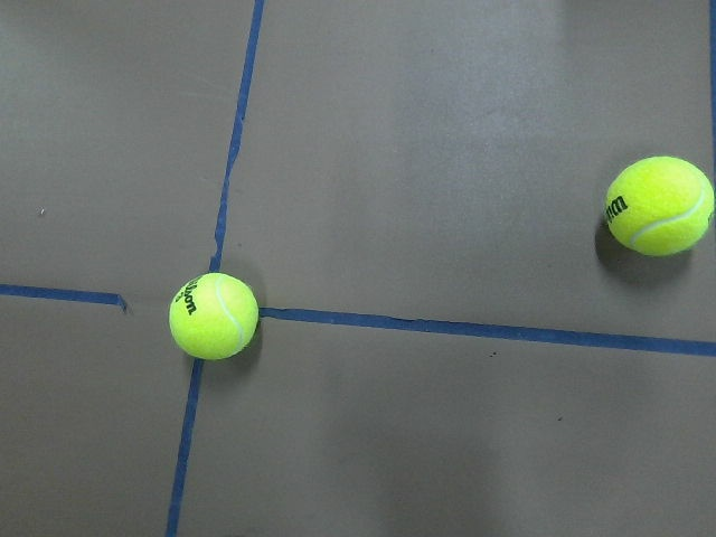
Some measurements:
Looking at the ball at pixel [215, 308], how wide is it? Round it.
Just about 7 centimetres.

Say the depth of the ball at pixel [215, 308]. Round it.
Its depth is about 39 centimetres.

